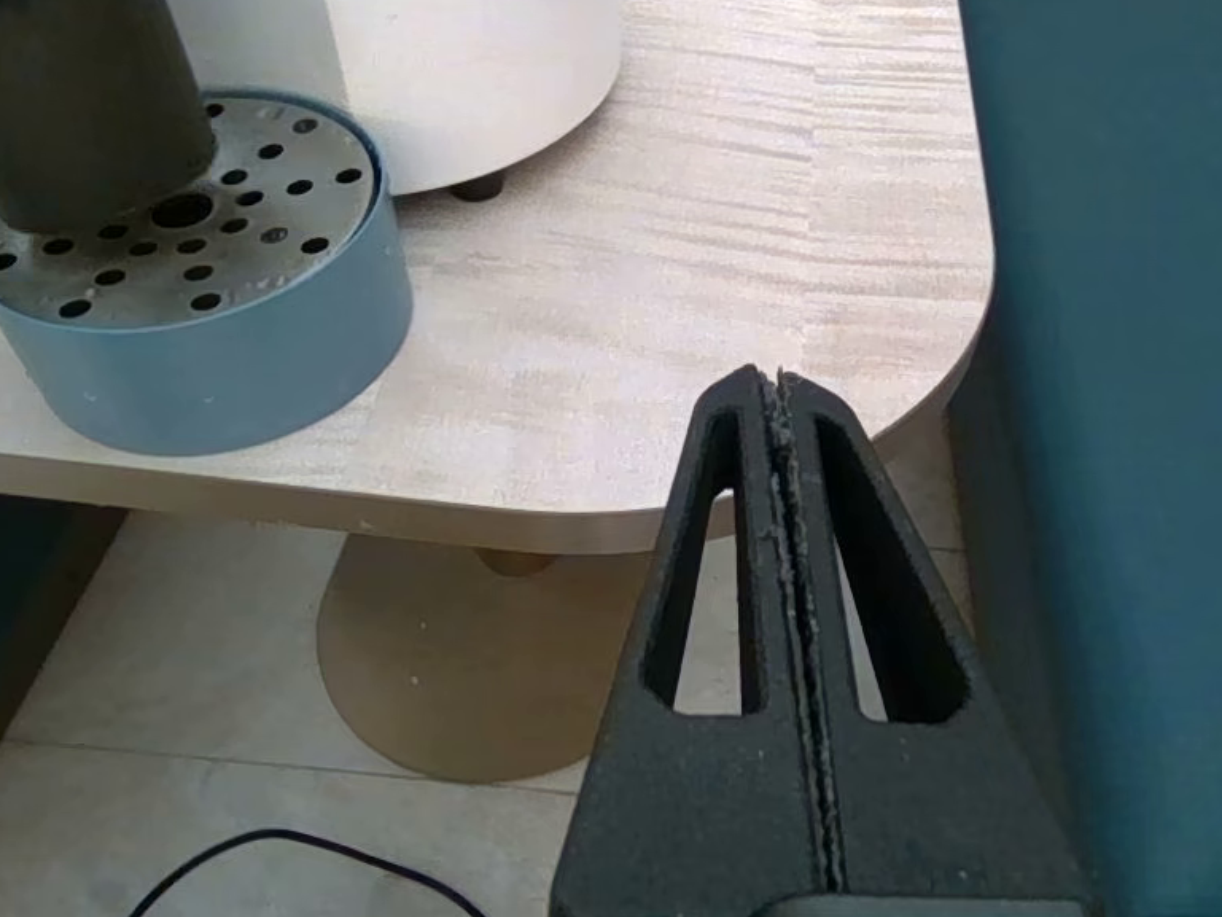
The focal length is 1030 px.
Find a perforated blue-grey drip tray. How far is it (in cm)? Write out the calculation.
Position in the image: (206, 322)
Edges: (24, 366), (390, 202)
Size in pixels = √((390 - 24)² + (366 - 202)²) = 401 px
True size ≈ 11.1 cm
Distance from the camera = focal length · true size / size in pixels = 1030 · 11.1 / 401 = 28.5 cm
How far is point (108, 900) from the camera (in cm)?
91.5
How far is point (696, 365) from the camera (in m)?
0.332
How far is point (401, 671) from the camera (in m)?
1.056
